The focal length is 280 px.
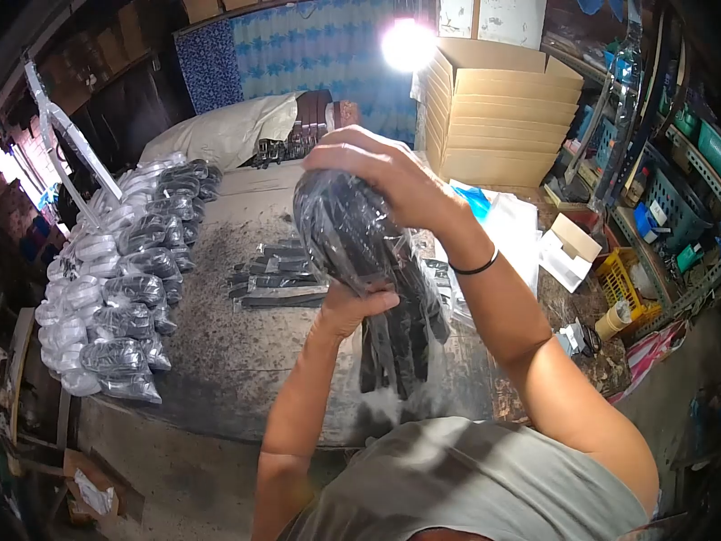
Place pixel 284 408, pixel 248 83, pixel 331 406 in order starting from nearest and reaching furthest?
1. pixel 284 408
2. pixel 331 406
3. pixel 248 83

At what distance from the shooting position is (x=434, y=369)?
66.9 cm

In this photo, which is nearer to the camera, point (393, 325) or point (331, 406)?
point (393, 325)

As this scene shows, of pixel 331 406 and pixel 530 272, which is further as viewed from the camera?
pixel 530 272

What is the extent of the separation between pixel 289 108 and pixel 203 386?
4.058 feet

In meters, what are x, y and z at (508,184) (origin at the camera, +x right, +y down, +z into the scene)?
(0.672, -0.391, 1.080)

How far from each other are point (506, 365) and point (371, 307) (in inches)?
7.24

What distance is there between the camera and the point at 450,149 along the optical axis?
2.977ft

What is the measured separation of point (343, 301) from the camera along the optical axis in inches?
12.79

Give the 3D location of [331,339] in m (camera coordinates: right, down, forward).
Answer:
(-0.037, 0.088, 0.346)

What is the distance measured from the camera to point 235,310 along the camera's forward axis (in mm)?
810

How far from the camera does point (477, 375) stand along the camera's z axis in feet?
2.125

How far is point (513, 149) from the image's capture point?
0.871 m

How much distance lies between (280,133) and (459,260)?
4.027 ft

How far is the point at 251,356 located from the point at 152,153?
4.740ft

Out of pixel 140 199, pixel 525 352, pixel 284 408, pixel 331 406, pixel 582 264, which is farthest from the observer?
pixel 140 199

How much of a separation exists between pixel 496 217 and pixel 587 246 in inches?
14.57

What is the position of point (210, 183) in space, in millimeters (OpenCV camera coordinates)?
(-686, -406, 1095)

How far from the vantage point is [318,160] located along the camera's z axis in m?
0.216

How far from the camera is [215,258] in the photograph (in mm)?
927

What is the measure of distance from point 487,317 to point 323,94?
141.9cm

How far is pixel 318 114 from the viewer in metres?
1.230

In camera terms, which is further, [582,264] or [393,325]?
[582,264]
